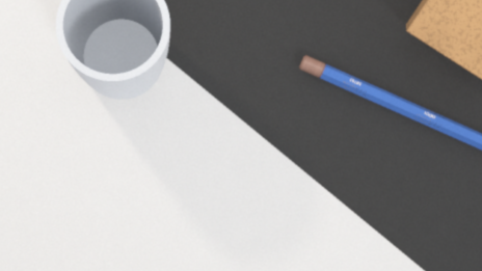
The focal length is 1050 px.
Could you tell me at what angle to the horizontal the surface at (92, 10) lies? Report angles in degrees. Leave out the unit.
87
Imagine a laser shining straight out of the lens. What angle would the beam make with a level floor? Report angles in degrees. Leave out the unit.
83
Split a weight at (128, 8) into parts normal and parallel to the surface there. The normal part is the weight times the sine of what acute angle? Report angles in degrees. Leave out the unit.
3
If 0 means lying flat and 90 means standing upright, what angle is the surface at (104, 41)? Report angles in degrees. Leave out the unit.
0
